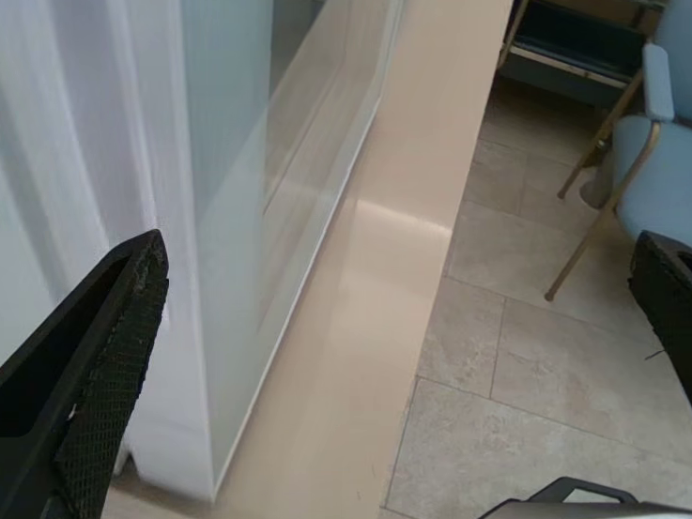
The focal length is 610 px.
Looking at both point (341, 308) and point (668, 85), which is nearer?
point (341, 308)

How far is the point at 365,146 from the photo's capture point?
1.863ft

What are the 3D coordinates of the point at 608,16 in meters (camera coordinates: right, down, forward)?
(0.865, -0.801, 2.020)

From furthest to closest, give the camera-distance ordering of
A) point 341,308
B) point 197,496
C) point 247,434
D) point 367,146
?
1. point 367,146
2. point 341,308
3. point 247,434
4. point 197,496

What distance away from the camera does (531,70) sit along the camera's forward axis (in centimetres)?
206.3

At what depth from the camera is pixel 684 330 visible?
0.356 feet

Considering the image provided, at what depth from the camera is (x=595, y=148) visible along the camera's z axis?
207.5 centimetres

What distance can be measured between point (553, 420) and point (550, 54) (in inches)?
48.26

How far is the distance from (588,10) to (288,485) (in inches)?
83.51

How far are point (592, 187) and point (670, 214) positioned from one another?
62.7cm

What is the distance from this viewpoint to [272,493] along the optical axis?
13.61 inches

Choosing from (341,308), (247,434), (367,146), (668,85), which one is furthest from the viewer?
(668,85)

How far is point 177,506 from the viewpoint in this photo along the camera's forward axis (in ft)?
1.08

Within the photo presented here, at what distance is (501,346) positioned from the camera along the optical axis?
1.57 metres

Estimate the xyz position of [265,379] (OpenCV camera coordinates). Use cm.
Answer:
(-5.2, 7.7, 39.3)

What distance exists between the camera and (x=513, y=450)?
139.3cm

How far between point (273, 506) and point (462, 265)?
55.94 inches

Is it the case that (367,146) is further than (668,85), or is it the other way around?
(668,85)

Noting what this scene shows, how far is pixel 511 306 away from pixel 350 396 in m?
1.34

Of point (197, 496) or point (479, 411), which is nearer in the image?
point (197, 496)

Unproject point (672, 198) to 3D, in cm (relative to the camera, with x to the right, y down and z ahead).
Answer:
(74.8, -14.0, 139.5)

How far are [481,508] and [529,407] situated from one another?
298mm

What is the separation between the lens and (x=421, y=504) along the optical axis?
126.7 cm
